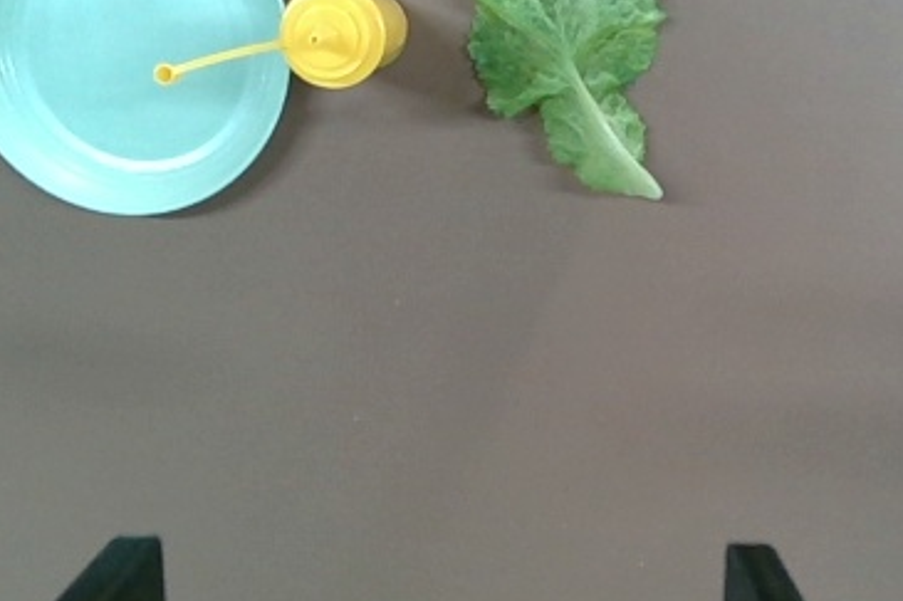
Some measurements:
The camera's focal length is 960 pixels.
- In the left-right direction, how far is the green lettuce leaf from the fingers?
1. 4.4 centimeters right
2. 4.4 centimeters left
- 1. 4.4 centimeters right
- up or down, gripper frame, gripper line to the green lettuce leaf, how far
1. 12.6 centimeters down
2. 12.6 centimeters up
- 2. 12.6 centimeters up
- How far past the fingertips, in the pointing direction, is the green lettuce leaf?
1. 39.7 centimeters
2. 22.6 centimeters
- 1. 39.7 centimeters
